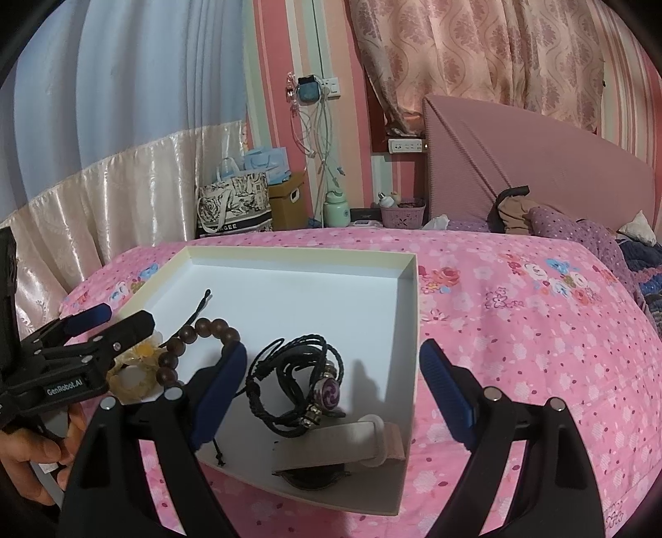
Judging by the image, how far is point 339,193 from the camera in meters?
1.077

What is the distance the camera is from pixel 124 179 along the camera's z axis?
16.88 inches

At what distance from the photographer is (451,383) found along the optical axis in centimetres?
7.7

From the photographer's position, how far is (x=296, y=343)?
16.3cm

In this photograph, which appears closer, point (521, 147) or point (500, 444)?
point (500, 444)

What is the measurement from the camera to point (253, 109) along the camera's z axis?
923mm

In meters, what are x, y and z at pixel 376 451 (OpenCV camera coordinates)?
(0.021, 0.082, 0.095)

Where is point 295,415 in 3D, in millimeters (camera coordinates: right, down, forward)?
(-19, 75, 118)

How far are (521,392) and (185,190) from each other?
0.765 m

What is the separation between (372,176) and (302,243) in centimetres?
81.7

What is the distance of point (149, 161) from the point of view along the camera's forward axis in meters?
0.498

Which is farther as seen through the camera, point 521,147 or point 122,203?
point 521,147

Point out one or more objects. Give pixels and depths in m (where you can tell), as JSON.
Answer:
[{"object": "white watch band", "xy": [352, 439]}, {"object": "brown wooden bead bracelet", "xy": [188, 333]}, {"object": "cream flower scrunchie", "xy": [137, 368], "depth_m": 0.192}, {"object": "green bottle", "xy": [335, 209], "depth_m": 1.079}, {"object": "pink floral bedspread", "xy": [517, 331], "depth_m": 0.181}, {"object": "purple charm", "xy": [330, 395], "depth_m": 0.126}]

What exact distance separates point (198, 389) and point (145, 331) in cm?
9.8

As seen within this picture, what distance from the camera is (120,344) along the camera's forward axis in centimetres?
10.7

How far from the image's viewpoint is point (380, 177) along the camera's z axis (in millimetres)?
1042

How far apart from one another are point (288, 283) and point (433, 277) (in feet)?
0.543
